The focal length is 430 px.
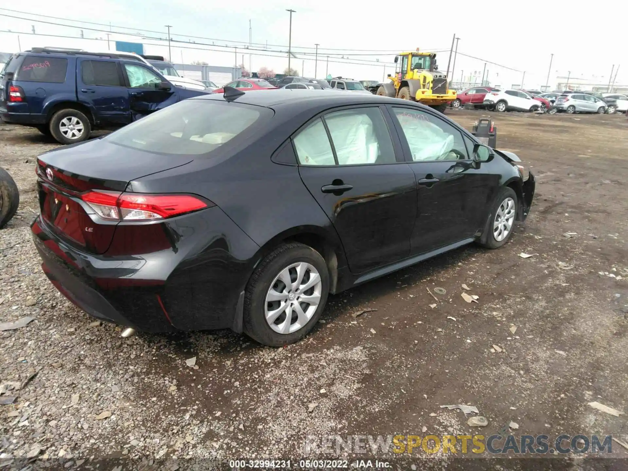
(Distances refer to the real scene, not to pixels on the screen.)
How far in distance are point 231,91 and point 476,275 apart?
2864mm

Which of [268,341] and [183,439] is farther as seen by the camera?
[268,341]

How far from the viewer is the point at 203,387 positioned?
2545mm

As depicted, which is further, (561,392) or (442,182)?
(442,182)

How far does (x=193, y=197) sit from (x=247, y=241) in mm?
401

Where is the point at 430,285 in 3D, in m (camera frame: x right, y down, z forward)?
(1.08, 0.46, 3.99)

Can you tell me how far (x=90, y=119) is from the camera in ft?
31.7

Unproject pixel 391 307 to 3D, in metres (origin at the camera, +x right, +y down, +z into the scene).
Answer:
(0.64, 0.60, 3.56)

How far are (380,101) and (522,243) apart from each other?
284 centimetres

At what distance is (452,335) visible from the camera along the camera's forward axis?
319cm

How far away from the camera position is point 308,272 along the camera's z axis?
2932 millimetres

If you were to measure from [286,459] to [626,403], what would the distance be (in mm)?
2057

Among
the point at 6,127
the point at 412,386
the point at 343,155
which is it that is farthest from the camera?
the point at 6,127

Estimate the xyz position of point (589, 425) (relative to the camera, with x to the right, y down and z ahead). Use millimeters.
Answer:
(1540, 1059, 2395)

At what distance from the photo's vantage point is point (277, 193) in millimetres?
2666

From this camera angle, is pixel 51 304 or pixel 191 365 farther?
pixel 51 304

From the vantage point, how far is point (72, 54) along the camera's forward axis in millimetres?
9391

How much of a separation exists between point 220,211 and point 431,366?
170cm

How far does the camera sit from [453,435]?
229cm

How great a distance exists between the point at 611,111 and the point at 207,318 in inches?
1801

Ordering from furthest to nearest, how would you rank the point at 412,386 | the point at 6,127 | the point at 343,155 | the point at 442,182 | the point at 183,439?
the point at 6,127
the point at 442,182
the point at 343,155
the point at 412,386
the point at 183,439

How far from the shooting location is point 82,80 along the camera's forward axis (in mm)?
9297

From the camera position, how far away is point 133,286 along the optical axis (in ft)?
7.57
